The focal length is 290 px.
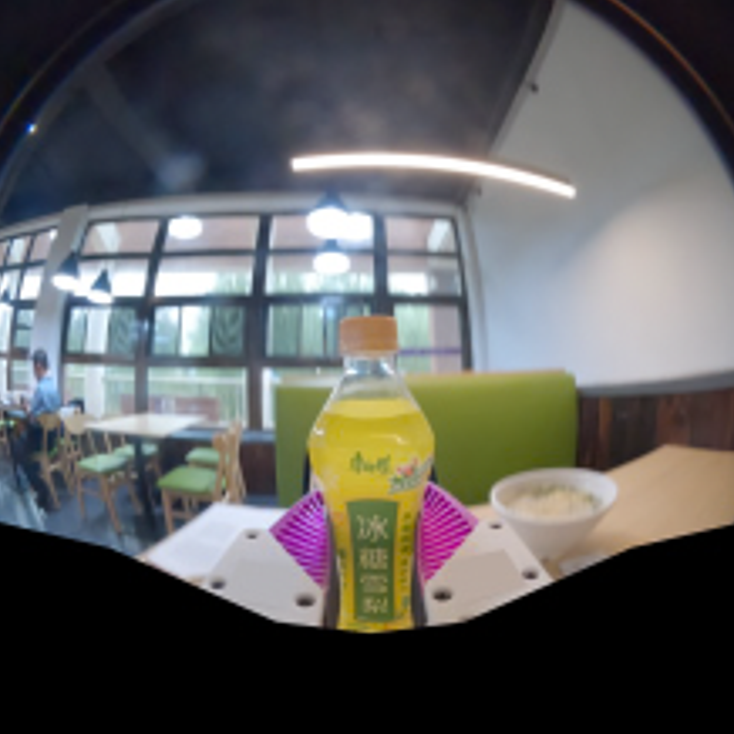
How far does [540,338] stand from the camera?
1.827m

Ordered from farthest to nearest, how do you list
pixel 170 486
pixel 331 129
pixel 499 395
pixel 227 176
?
pixel 227 176
pixel 331 129
pixel 170 486
pixel 499 395

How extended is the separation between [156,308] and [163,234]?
0.937 m

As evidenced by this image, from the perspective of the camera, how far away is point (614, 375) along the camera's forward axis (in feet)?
3.525

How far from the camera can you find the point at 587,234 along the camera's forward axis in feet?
3.765

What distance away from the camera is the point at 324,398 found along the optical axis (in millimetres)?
1086

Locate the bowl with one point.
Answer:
(553, 503)

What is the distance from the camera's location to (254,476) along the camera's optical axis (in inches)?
100.41

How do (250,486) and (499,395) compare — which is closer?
(499,395)

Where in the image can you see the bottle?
[372,473]

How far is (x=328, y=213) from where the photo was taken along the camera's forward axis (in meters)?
1.691

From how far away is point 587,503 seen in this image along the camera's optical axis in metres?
0.293

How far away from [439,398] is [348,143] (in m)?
2.450

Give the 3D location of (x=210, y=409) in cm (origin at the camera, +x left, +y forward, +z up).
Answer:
(164.4, 275.7, -44.1)

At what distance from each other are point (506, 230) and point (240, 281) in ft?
8.884

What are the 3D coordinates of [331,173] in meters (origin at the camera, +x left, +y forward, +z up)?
(0.378, 2.571, 2.018)

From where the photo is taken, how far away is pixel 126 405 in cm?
239.8

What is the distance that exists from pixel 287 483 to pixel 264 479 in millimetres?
1799

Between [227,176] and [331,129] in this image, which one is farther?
[227,176]
